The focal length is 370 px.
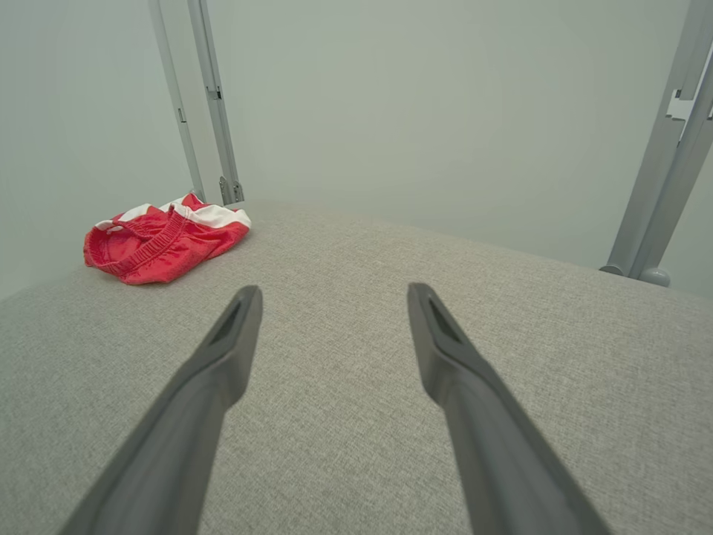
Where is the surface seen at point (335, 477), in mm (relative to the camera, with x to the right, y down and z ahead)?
(-11, 112, 195)

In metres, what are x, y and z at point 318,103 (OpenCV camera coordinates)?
(-0.088, -0.378, 0.841)

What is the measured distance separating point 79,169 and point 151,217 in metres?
0.550

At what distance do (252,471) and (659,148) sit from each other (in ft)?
2.145

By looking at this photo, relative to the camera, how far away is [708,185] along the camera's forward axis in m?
0.533

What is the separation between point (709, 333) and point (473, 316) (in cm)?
17.0

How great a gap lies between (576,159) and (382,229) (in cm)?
35.7

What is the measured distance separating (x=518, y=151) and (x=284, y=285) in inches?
19.71

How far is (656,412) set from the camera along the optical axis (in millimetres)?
223

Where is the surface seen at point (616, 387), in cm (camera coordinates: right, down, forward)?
(16.1, 7.4, 24.0)

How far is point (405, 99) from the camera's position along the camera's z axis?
2.367 feet

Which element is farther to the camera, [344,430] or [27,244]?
[27,244]

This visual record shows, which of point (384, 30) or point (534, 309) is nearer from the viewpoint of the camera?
point (534, 309)

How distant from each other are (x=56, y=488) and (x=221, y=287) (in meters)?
0.197

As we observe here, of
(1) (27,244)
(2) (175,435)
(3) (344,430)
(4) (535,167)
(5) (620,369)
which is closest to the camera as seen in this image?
(2) (175,435)

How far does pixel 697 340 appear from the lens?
279 millimetres

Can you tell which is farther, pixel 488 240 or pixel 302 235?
pixel 488 240

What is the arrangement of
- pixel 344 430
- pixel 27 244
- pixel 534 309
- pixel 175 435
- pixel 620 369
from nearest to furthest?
1. pixel 175 435
2. pixel 344 430
3. pixel 620 369
4. pixel 534 309
5. pixel 27 244

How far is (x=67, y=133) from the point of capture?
29.32 inches

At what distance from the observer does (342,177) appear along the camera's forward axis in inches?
35.04

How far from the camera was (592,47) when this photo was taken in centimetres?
53.3

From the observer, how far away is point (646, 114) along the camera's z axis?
53.2 cm

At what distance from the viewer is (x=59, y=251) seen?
796 mm
